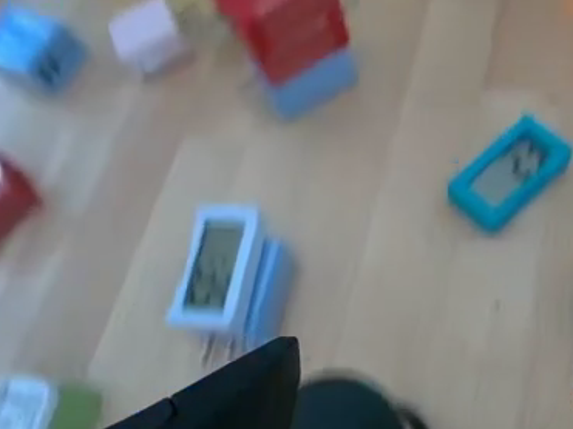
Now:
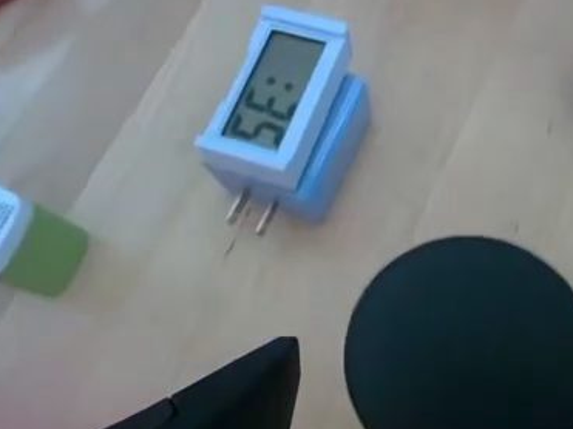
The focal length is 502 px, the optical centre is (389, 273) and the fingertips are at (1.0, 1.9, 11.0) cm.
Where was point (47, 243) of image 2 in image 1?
[70, 413]
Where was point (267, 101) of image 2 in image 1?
[211, 274]
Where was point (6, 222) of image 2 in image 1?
[40, 408]
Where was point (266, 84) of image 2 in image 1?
[208, 263]
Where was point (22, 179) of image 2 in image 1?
[46, 360]
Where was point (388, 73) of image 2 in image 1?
[301, 222]
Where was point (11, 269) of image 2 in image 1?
out of view
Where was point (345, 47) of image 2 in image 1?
[259, 224]
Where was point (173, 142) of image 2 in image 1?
[153, 311]
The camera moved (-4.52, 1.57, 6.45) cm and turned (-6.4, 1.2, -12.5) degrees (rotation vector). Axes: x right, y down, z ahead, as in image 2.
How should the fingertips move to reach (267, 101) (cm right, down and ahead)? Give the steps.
Match in image 1: (211, 274)
Lens distortion: small
With the camera's turn undone = (211, 274) rotated by (6.4, -1.2, 12.5) degrees = (207, 177)
Disparity in y = 177 - 101 = 76 px
Pixels from centre = 177 - 273 = -96 px
Depth = (focal length * move down - pixels from centre * move ahead) / disparity = (502 * 1.57 - (-96) * 6.45) / 76 = (788.14 - (-619.2)) / 76 = 1407.34 / 76 = 18.5 cm
Right of the camera = (x - centre x) * depth / focal length = (267 - 389) * 18.5 / 502 = -4.5 cm
Down from the camera = (y - centre y) * depth / focal length = (101 - 273) * 18.5 / 502 = -6.3 cm
Offset = (right, down, depth) - fingertips = (-4.5, -6.3, 18.5) - (1.0, 1.9, 11.0) = (-5.5, -8.2, 7.5) cm
Between the fingers? no
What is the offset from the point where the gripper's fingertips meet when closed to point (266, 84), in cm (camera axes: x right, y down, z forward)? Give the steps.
Match in image 1: (208, 263)
Lens distortion: small
With the camera's turn undone = (208, 263) rotated by (6.4, -1.2, 12.5) degrees = (206, 166)
Disparity in y = 166 - 84 = 82 px
Pixels from centre = 166 - 273 = -107 px
Depth = (focal length * move down - pixels from centre * move ahead) / disparity = (502 * 1.57 - (-107) * 6.45) / 82 = (788.14 - (-690.15)) / 82 = 1478.29 / 82 = 18.0 cm
Right of the camera = (x - centre x) * depth / focal length = (266 - 389) * 18.0 / 502 = -4.4 cm
Down from the camera = (y - centre y) * depth / focal length = (84 - 273) * 18.0 / 502 = -6.8 cm
Offset = (right, down, depth) - fingertips = (-4.4, -6.8, 18.0) - (1.0, 1.9, 11.0) = (-5.4, -8.7, 7.0) cm
Between the fingers? no
